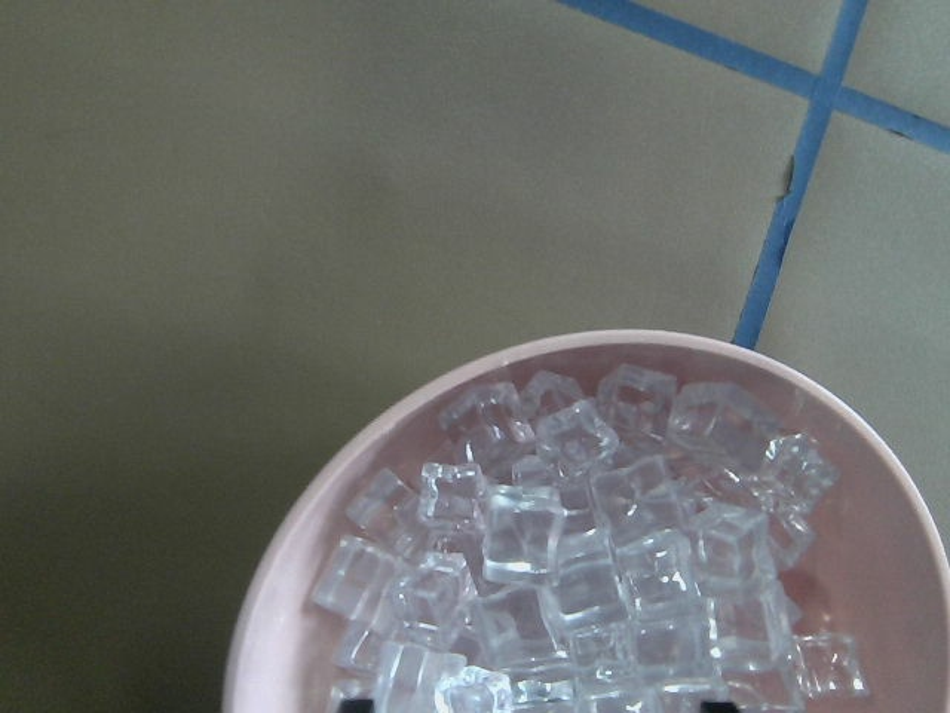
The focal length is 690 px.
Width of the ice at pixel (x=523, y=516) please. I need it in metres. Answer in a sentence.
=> Side to side, the width of the ice at pixel (x=523, y=516) is about 0.023m.
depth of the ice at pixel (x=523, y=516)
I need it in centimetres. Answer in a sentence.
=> The distance between the lens and the ice at pixel (x=523, y=516) is 20.8cm.
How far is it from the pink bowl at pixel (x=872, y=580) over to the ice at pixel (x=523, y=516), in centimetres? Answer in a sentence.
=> The real-world distance between the pink bowl at pixel (x=872, y=580) and the ice at pixel (x=523, y=516) is approximately 11.2cm.
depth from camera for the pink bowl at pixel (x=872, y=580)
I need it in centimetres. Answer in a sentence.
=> From the lens, the pink bowl at pixel (x=872, y=580) is about 21.4cm away.
